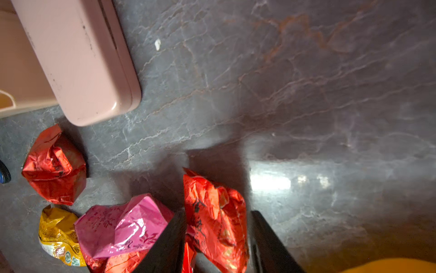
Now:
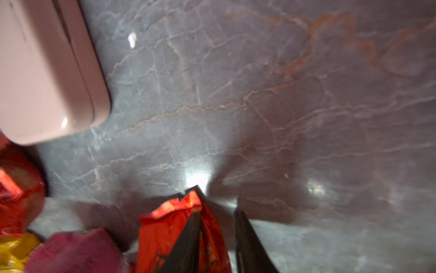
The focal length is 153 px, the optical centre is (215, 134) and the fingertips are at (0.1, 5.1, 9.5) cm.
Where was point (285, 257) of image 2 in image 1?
[278, 202]
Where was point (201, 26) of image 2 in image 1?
[206, 30]
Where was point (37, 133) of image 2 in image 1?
[94, 115]
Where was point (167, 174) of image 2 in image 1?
[185, 145]
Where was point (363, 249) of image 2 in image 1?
[334, 187]
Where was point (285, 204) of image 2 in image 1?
[274, 157]
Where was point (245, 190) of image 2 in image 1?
[244, 150]
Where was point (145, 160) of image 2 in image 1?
[168, 135]
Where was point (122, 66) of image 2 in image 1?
[150, 64]
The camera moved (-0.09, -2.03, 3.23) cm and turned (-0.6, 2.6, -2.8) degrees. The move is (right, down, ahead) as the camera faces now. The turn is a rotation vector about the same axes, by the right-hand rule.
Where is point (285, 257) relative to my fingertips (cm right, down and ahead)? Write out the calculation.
In image 1: (278, 202)
Lens distortion: small
Corrected for the turn = (278, 202) rotated by (0.6, -2.6, 2.8) degrees = (266, 202)
Shift in y = 202 - 257 = -55 px
Pixels from centre = 202 - 134 = 68 px
Depth = (focal length · move down - pixels from centre · move ahead) / shift = (153 · (-2.03) - 68 · 3.23) / (-55) = (-310.59 - 219.64) / (-55) = -530.23 / (-55) = 9.6 cm
Right of the camera ≈ 4.4 cm
Down from the camera ≈ 7.2 cm
Offset = (right, down, depth) - fingertips = (4.4, 7.2, 9.6) - (0.1, 5.1, 9.5) = (4.3, 2.1, 0.1) cm
Between the fingers? no
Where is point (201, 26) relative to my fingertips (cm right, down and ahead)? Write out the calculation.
In image 1: (206, 30)
Lens distortion: small
Corrected for the turn = (206, 30) rotated by (0.6, -2.6, 2.8) degrees = (204, 27)
Shift in x = 204 - 201 = 3 px, too small to triangulate
Depth ≈ 7.6 cm
Right of the camera ≈ -0.7 cm
Down from the camera ≈ -5.0 cm
Offset = (right, down, depth) - fingertips = (-0.7, -5.0, 7.6) - (0.1, 5.1, 9.5) = (-0.8, -10.1, -1.9) cm
Between the fingers? no
